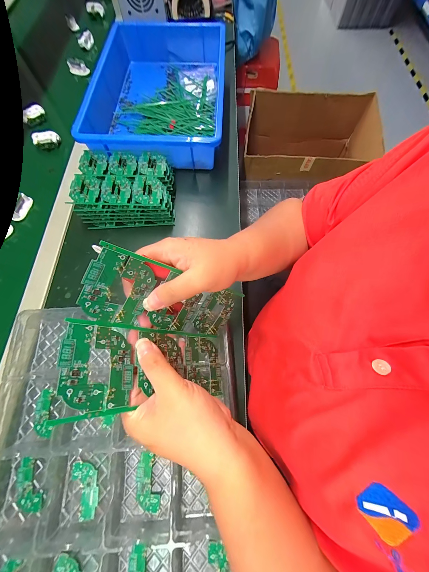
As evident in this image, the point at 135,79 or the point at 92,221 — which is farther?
the point at 135,79

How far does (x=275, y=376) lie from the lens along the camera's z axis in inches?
9.55

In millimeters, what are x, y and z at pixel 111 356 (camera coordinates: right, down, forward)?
(-84, 57, 173)

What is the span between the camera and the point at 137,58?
593mm

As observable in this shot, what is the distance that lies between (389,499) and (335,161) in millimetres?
898

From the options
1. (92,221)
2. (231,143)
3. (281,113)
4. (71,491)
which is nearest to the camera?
(71,491)

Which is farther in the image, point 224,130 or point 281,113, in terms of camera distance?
point 281,113

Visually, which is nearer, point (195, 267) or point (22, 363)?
point (195, 267)

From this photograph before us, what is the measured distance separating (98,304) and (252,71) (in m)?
1.501

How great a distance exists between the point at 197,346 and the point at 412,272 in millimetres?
207

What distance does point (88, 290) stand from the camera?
0.519ft

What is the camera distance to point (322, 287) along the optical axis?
20.9cm

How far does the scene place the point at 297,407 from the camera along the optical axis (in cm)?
20.0

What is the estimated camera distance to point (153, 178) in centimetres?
39.8

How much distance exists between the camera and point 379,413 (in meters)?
0.151

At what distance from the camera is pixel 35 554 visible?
227 mm

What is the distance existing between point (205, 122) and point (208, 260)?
19.00 inches

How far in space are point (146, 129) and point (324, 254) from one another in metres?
0.507

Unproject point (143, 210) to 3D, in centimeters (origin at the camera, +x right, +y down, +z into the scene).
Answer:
(-13.2, -14.1, 39.6)

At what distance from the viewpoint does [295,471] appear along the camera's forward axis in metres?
0.181

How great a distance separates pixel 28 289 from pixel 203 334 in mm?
342

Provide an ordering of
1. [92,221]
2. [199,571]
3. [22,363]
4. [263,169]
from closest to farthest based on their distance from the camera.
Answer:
[199,571], [22,363], [92,221], [263,169]

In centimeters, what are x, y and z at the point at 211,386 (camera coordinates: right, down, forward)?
(-0.4, 11.5, 24.2)
